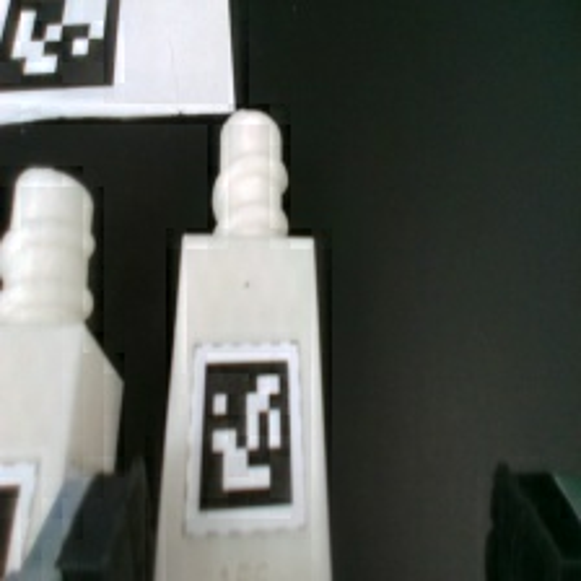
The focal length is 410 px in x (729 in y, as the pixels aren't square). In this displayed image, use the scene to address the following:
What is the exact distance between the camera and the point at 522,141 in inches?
7.33

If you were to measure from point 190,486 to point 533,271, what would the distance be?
0.458ft

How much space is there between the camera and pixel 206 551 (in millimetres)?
82

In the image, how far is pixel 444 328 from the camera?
0.148m

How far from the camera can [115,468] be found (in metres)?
0.119

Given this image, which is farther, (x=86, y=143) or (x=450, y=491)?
(x=86, y=143)

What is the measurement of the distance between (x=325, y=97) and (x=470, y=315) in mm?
81

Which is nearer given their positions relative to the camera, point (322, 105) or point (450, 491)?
point (450, 491)

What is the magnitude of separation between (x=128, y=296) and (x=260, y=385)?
67 mm

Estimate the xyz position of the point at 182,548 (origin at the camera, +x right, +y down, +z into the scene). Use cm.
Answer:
(-2.2, 2.9, 8.2)

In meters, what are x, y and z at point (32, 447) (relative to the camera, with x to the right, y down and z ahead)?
(-0.055, 0.019, 0.086)

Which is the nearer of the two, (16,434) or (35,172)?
(16,434)

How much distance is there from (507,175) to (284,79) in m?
0.100

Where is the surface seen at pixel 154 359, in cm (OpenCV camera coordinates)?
(-4.5, 1.3, 13.3)

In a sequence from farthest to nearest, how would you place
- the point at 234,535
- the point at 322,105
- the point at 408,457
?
the point at 322,105 > the point at 408,457 > the point at 234,535

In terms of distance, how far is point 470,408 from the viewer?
0.453ft

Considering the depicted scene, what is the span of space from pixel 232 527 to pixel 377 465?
59mm

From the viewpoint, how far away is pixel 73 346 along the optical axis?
0.094 metres

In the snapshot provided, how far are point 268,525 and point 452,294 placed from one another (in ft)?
0.322

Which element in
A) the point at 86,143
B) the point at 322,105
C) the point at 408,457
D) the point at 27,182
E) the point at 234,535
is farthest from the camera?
the point at 322,105

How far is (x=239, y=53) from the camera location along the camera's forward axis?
0.189 meters

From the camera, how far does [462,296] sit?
15.4cm

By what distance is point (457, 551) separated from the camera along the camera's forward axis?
0.122 meters
